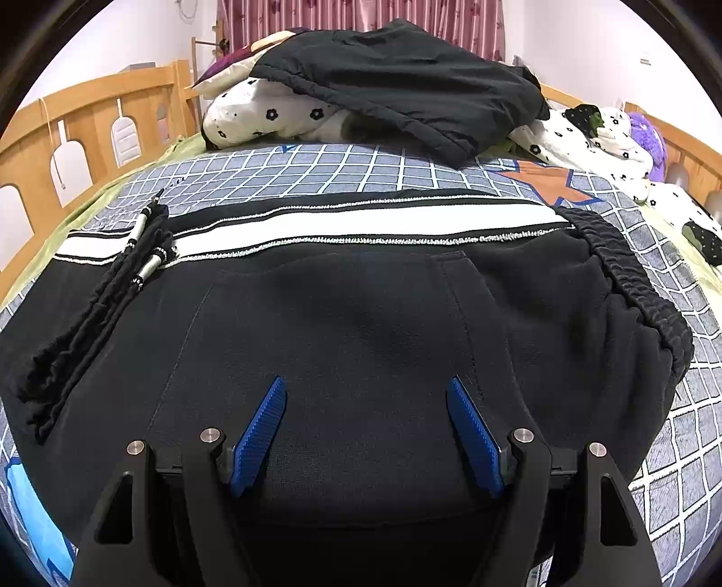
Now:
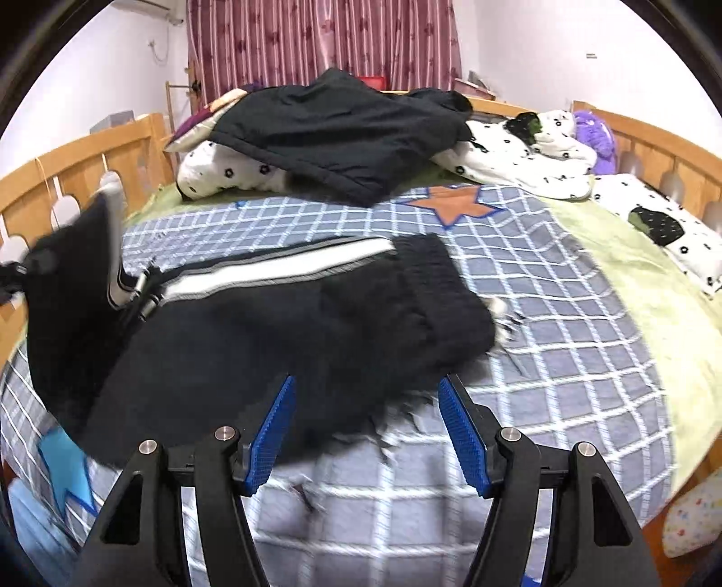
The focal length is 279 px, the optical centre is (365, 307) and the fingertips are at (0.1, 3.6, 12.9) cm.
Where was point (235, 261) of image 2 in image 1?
[308, 206]
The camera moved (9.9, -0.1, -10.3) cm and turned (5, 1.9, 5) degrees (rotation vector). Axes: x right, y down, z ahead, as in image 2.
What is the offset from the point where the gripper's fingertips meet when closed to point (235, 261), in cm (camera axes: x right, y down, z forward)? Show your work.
Match in image 1: (308, 206)
Lens distortion: too large to triangulate
Depth by eye ≈ 31.8 cm
Right of the camera ≈ -16.3 cm
Down from the camera ≈ -5.8 cm
From the fingertips = (right, down, depth) − fingertips = (-16.3, -5.8, 31.8) − (0.1, 3.6, 12.9) = (-16.4, -9.4, 18.9) cm
Between the fingers? no
